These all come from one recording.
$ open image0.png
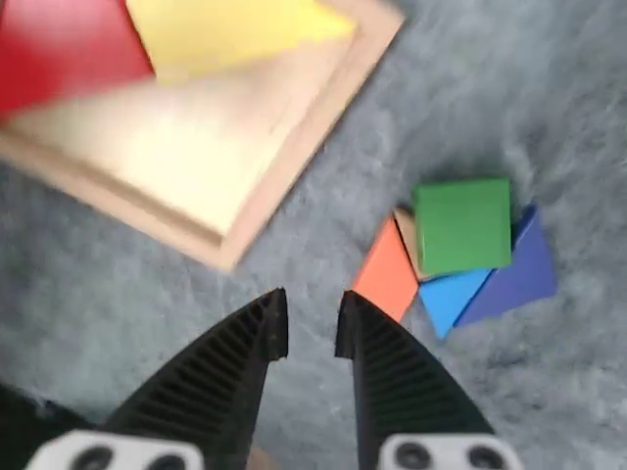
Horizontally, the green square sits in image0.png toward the right.
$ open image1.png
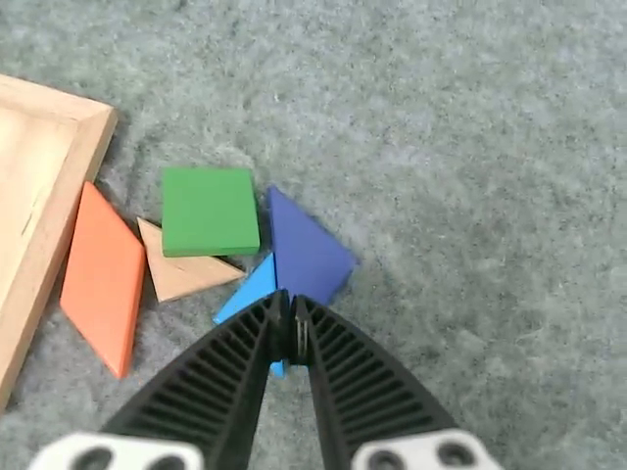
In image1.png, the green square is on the left.
